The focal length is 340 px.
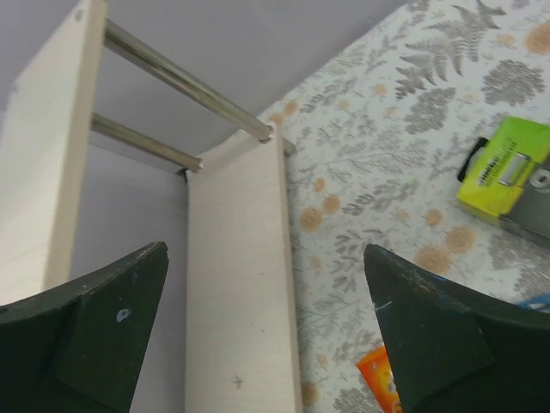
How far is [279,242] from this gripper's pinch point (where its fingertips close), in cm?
34.6

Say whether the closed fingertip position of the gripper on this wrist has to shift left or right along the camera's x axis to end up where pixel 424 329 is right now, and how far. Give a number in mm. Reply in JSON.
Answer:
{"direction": "right", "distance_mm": 45}

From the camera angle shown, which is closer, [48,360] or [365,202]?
[48,360]

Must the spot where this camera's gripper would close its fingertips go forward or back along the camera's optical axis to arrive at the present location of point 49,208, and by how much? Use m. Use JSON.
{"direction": "forward", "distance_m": 0.093}

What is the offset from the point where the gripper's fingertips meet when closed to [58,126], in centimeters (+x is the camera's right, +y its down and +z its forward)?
(-17.1, -8.6, 12.3)

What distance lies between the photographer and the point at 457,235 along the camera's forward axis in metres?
0.387

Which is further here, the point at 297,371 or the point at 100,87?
the point at 100,87

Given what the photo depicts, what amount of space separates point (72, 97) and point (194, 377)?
46.6cm

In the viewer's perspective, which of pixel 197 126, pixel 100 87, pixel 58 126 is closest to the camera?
pixel 58 126

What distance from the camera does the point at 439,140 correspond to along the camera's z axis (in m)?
0.424

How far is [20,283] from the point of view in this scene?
243 mm

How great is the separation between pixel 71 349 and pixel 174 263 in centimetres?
57.4

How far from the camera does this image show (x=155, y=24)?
1.482 ft

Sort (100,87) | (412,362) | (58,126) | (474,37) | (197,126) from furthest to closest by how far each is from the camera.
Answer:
(197,126)
(100,87)
(474,37)
(58,126)
(412,362)

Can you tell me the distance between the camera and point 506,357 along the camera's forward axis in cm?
6.2

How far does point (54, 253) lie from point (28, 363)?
190 mm

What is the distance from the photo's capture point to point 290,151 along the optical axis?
572 millimetres

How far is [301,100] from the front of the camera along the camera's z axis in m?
0.581

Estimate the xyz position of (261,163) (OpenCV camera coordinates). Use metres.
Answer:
(-0.010, -0.075, 0.542)

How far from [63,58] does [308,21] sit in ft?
1.150

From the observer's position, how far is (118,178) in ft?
2.035

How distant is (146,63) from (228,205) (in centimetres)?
28.6

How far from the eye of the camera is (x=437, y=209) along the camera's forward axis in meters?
0.407

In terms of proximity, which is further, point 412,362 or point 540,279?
point 540,279

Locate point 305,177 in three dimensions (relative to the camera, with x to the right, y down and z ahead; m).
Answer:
(0.059, -0.051, 0.538)

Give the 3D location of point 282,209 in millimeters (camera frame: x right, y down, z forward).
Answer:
(21, 0, 499)

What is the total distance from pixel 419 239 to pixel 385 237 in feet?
0.139
